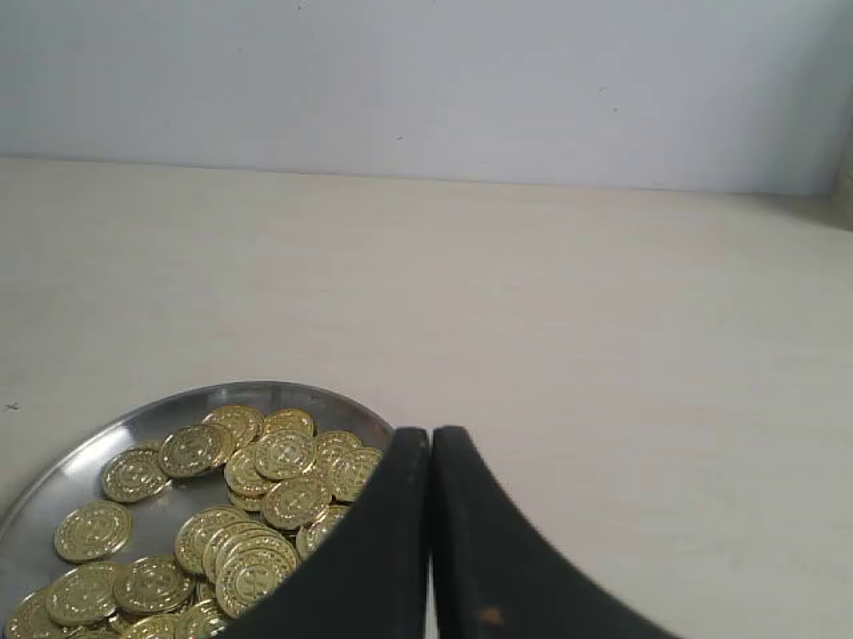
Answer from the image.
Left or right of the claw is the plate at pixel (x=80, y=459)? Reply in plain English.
The answer is left.

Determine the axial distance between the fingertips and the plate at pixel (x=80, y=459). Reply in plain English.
Still 196 mm.

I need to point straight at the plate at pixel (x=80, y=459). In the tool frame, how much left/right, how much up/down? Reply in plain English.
Move the gripper 177 mm to the left and 130 mm down.

